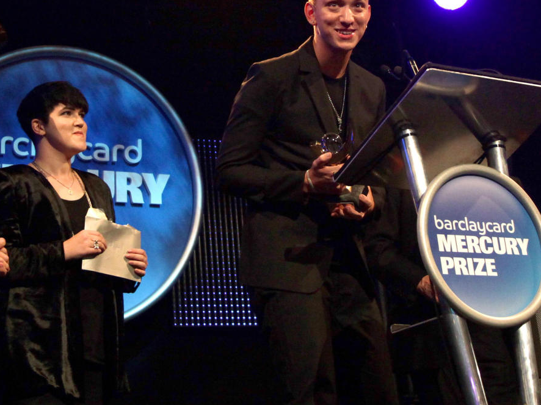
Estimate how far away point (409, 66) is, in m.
2.152
